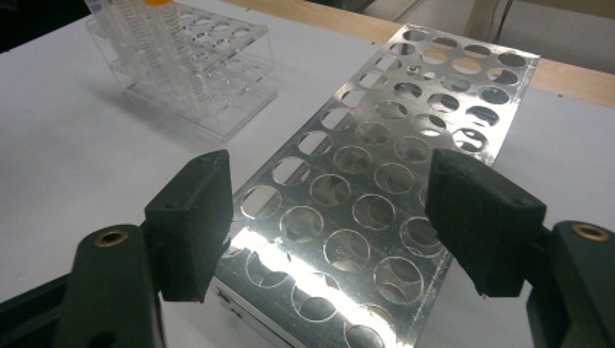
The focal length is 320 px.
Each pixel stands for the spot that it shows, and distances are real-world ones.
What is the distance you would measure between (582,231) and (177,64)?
10.18 inches

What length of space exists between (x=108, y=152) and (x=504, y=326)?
328 millimetres

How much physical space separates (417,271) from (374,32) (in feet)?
1.30

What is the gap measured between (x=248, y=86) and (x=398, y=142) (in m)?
0.16

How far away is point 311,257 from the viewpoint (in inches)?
5.23

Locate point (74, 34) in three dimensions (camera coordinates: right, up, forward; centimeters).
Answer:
(-31.9, 19.4, 42.9)

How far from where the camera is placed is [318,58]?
0.36 metres

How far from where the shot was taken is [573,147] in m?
0.26

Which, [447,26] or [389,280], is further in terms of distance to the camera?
[447,26]

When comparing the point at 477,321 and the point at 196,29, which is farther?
the point at 196,29

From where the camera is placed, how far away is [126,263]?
0.198 feet

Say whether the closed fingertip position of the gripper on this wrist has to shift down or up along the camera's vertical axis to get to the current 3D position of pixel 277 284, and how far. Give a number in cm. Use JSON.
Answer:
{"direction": "down", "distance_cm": 3.6}

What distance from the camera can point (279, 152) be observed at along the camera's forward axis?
0.17 meters

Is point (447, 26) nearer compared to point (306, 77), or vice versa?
point (306, 77)

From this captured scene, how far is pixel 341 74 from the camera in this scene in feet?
1.12

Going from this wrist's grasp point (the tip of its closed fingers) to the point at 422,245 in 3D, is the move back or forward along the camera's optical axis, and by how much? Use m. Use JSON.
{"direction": "forward", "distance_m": 0.021}

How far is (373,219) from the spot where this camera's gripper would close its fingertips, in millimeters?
39

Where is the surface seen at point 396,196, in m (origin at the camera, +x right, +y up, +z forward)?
(0.043, -0.010, 0.150)

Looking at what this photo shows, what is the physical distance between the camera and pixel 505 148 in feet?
0.87

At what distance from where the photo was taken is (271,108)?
1.025ft

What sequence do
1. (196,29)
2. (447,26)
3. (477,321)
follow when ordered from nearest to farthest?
1. (477,321)
2. (196,29)
3. (447,26)

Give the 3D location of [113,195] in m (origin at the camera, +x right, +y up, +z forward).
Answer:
(-0.155, -0.016, 0.252)

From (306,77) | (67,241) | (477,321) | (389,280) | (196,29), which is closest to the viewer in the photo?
(389,280)

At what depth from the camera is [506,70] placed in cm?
21.0

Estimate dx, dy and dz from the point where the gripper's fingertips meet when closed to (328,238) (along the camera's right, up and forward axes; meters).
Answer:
(0.001, -0.020, 0.026)

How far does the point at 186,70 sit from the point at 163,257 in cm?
20.7
